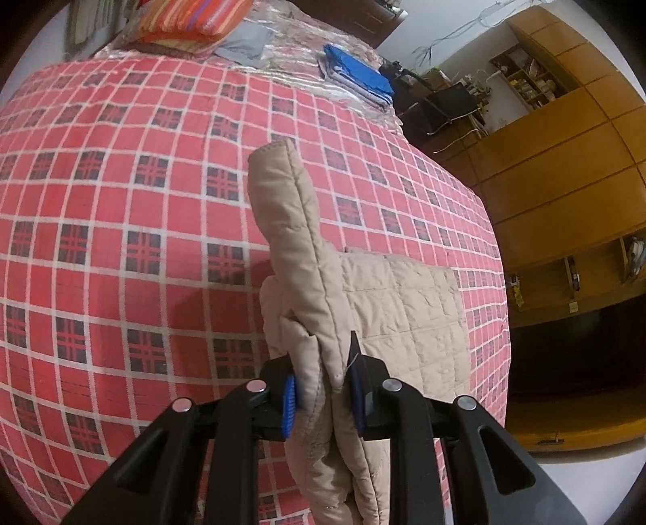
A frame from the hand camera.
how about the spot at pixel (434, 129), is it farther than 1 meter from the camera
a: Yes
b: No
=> a
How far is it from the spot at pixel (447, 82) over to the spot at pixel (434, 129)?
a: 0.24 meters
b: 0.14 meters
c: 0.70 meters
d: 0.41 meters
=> c
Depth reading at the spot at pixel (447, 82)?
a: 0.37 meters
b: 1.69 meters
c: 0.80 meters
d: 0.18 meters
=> b
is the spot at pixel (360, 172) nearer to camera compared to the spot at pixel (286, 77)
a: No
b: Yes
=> b
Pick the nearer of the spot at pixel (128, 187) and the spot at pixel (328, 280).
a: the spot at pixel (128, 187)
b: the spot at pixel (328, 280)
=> b
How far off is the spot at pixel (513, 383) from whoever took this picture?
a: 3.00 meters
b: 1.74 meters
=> b
